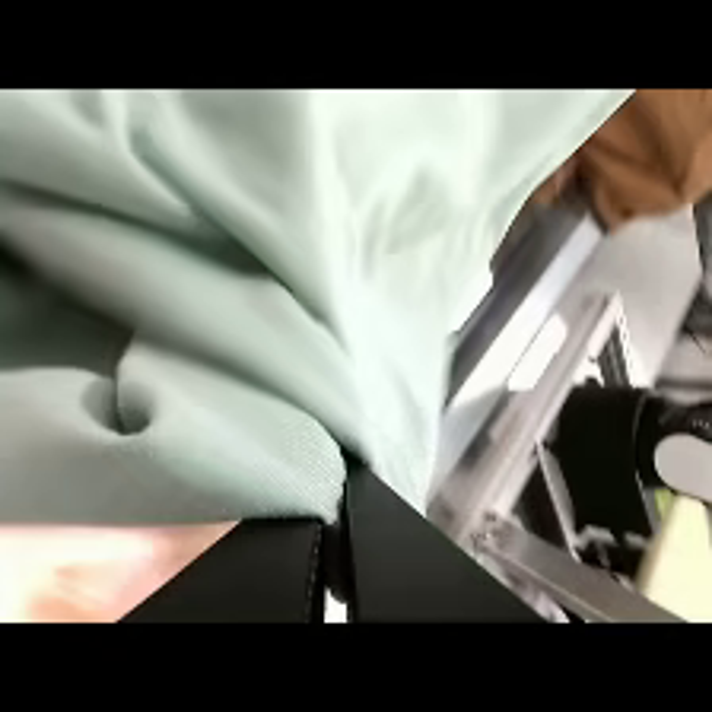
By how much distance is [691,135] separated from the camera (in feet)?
2.444

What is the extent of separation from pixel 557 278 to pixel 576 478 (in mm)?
194

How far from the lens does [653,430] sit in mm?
669

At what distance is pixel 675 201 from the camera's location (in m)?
0.806

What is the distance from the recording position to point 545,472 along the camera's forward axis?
71.0 cm

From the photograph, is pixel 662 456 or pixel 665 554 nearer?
pixel 662 456

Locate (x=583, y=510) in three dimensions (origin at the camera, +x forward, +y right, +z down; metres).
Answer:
(0.747, 0.246, 0.139)

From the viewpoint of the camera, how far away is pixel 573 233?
0.762 m

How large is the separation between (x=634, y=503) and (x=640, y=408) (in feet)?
0.304

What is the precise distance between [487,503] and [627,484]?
0.153 metres

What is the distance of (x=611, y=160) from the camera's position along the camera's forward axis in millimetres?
755

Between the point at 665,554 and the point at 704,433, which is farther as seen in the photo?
the point at 665,554

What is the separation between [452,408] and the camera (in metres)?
0.609

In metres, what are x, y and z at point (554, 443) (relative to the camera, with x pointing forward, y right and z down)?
(0.715, 0.209, 0.070)

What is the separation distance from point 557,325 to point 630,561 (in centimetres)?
30.5

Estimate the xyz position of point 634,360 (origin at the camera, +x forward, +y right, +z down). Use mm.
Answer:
(909, 360, -9)

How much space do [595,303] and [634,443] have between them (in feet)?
0.639

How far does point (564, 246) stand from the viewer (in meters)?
0.748

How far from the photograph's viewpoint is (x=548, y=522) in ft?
2.397

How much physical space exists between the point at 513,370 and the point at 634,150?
26.5 cm
